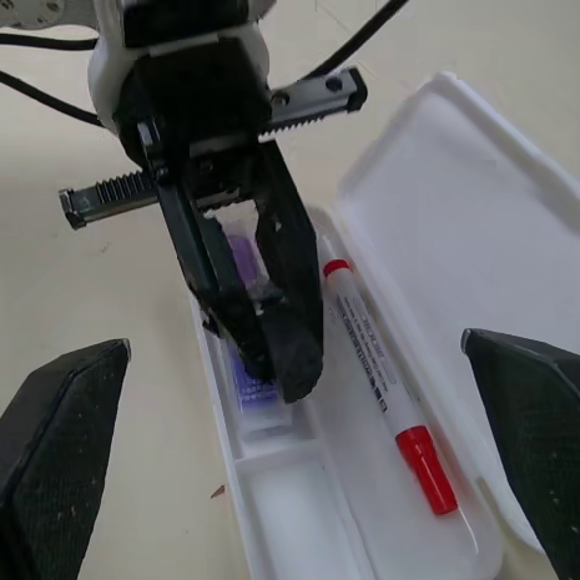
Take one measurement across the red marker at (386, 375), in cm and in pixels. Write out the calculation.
Real size: about 1.3 cm
Opposite edges: (370, 383), (397, 370)
Size in pixels = sqrt((397 - 370)^2 + (383 - 370)^2) = 30 px
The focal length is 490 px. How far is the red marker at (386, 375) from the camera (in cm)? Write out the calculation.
Depth = focal length * real size / size in pixels = 490 * 1.3 / 30 = 21.2 cm
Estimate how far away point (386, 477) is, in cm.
19.7
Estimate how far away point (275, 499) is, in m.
0.192
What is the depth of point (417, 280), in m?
0.226
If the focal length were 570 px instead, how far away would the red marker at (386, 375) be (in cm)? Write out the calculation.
Depth = focal length * real size / size in pixels = 570 * 1.3 / 30 = 24.7 cm
